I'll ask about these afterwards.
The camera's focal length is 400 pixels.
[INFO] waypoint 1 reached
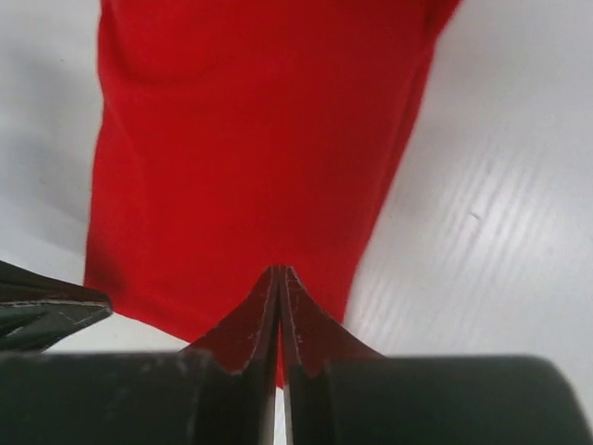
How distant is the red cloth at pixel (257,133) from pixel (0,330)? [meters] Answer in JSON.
{"result_m": 0.168}
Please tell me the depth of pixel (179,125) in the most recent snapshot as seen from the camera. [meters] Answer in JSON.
{"result_m": 0.229}
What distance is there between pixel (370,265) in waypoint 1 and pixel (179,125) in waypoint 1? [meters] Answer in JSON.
{"result_m": 0.135}
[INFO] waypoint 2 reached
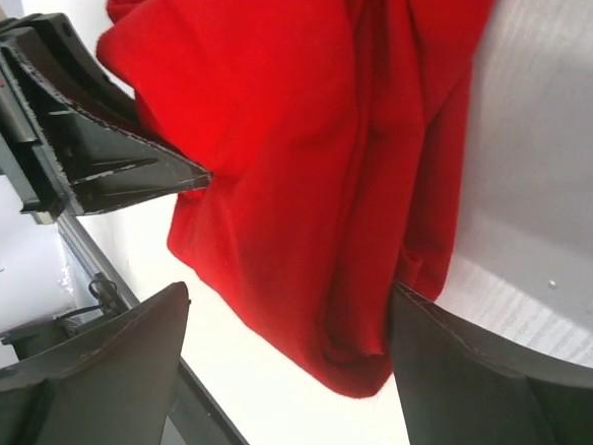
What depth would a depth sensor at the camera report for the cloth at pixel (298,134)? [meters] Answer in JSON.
{"result_m": 0.135}
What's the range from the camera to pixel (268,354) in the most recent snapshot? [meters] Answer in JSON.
{"result_m": 0.298}
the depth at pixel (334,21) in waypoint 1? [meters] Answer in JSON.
{"result_m": 0.195}
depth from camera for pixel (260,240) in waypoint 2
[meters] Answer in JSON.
{"result_m": 0.152}
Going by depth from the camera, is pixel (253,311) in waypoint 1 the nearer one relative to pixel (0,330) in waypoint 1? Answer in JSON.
{"result": true}
